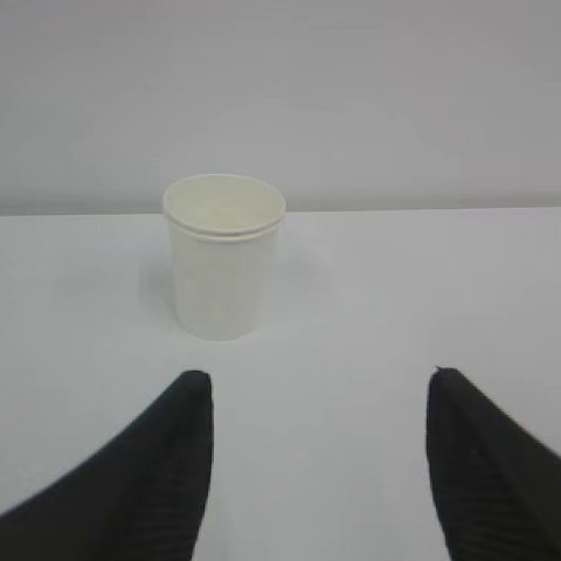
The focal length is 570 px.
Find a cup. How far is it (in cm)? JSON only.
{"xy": [224, 256], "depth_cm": 31.6}
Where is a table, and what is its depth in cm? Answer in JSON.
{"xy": [520, 291], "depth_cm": 45.0}
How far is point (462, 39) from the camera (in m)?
0.48
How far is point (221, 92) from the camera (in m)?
0.47
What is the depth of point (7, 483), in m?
0.26
